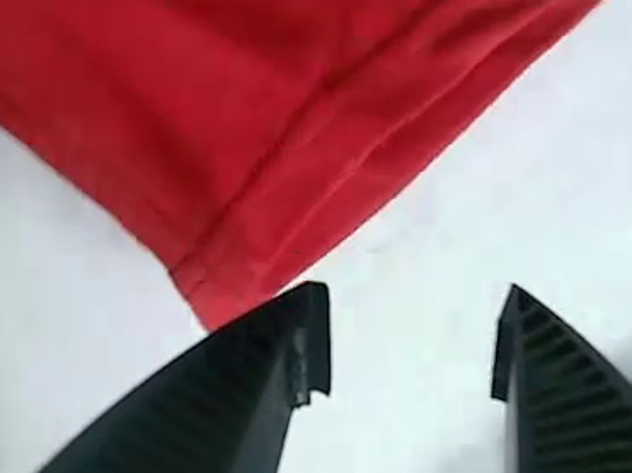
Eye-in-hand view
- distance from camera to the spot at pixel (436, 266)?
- 225 mm
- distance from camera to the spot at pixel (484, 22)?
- 195 mm
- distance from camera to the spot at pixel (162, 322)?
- 232 mm
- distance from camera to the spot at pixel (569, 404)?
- 99 mm
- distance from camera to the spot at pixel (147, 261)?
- 224 mm
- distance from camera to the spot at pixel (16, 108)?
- 207 mm
